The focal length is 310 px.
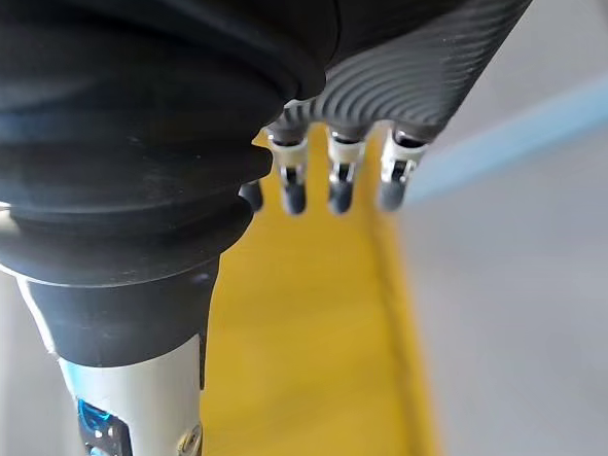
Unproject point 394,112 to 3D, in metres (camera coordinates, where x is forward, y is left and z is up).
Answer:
(0.088, -0.025, 0.032)

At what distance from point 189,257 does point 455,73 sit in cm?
7.2

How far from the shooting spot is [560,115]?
65.9cm

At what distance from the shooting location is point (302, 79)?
6.2 cm

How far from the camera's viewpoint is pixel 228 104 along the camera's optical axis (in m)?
0.054

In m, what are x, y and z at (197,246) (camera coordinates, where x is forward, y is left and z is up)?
(0.067, 0.023, -0.004)

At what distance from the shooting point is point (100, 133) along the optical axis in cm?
4.5

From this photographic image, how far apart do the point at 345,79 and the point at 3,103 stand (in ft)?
0.211

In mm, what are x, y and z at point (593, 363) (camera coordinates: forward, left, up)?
(623, -587, -276)

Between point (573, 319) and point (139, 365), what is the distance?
0.844 meters

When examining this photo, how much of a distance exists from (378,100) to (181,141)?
54 millimetres

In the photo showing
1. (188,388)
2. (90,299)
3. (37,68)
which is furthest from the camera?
(188,388)

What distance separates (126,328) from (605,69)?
875mm

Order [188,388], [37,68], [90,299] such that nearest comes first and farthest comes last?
1. [37,68]
2. [90,299]
3. [188,388]

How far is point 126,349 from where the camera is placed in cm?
7.2

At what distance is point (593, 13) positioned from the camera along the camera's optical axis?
1.987 feet

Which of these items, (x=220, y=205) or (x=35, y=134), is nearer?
(x=35, y=134)

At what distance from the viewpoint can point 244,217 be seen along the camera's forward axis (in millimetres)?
76

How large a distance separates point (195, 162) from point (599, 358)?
0.874m

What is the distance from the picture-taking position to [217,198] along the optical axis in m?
0.071

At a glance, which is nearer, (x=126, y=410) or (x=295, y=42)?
(x=295, y=42)

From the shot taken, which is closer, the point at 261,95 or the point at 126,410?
the point at 261,95

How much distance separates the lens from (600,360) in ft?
2.017
